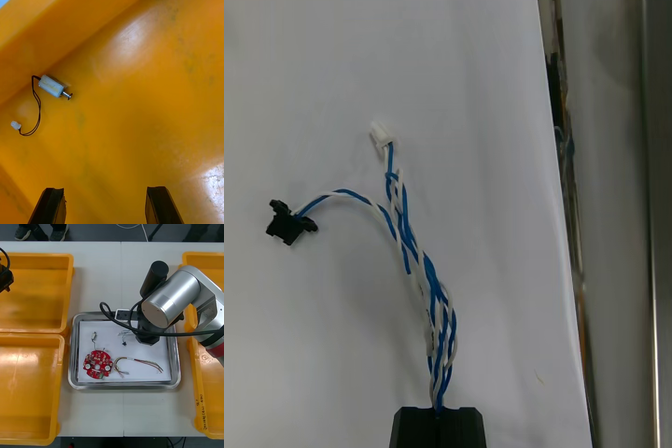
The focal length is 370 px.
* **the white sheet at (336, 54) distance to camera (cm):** 10.6
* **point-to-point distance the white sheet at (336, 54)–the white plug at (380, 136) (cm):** 2.6
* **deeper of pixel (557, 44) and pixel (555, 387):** pixel (555, 387)
